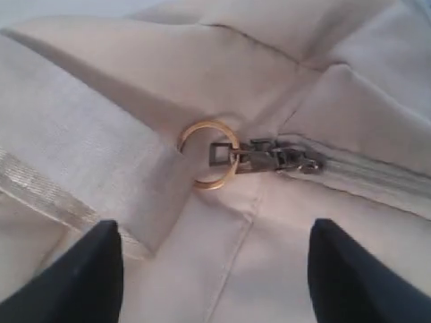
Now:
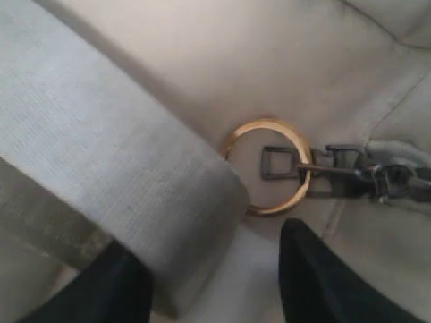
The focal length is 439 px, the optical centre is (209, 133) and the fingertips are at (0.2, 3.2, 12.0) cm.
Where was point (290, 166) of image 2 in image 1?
[227, 156]
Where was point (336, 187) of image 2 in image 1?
[255, 166]
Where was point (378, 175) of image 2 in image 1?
[279, 155]
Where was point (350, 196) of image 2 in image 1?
[262, 171]
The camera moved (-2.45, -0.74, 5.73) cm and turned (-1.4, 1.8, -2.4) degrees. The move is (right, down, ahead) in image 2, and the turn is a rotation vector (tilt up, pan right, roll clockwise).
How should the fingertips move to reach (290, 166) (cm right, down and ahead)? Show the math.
Same point in image 1: (227, 156)
Lens distortion: small
Without the rotation = (227, 156) rotated by (1.4, -1.8, 2.4) degrees = (212, 146)
Parallax in x = 212 - 290 = -78 px
Pixels from centre = 212 - 209 = 3 px
Depth = (focal length * move right - pixels from centre * move ahead) / parallax = (439 * (-2.45) - 3 * 5.73) / (-78) = (-1075.55 - 17.19) / (-78) = -1092.74 / (-78) = 14.0 cm
Right of the camera = (x - centre x) * depth / focal length = (290 - 209) * 14.0 / 439 = 2.6 cm
Down from the camera = (y - centre y) * depth / focal length = (166 - 133) * 14.0 / 439 = 1.1 cm
From the fingertips = (right, down, depth) - fingertips = (2.6, 1.1, 14.0) - (0.2, 3.2, 12.0) = (2.4, -2.1, 2.0) cm
Is that point where the fingertips would close? no
